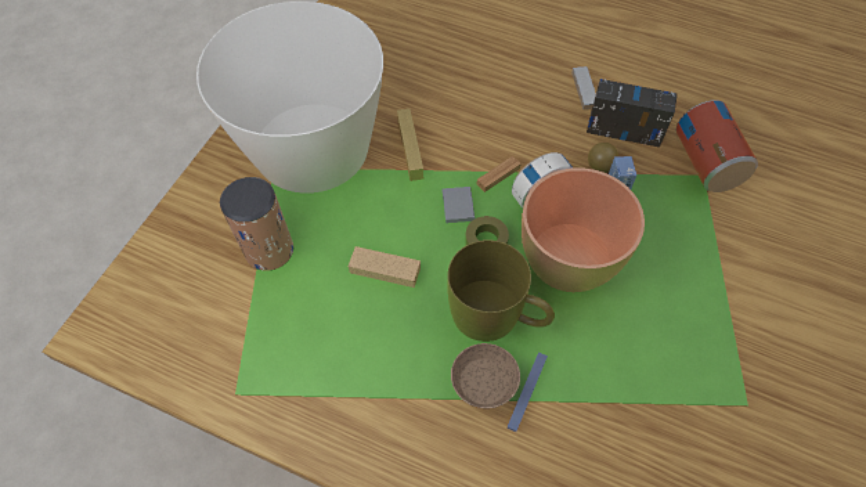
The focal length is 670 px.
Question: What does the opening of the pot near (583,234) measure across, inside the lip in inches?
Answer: 5.5

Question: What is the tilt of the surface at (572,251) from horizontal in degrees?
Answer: 0

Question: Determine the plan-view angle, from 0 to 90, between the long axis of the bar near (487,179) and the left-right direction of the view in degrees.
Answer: 38

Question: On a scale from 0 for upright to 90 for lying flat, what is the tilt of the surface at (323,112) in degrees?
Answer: 89

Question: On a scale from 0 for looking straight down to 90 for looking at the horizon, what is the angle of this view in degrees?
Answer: 33

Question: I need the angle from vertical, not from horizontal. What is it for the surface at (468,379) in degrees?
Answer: 88

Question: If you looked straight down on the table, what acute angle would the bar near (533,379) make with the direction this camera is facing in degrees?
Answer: 26

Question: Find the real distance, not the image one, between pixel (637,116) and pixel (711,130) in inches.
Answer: 4.0

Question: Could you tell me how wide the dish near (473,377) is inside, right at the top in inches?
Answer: 3.1

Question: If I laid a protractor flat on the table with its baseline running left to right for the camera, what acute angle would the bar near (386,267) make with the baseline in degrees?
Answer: 15

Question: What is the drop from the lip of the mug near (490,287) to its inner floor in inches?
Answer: 3.5

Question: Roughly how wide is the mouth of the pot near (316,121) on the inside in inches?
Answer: 9.1

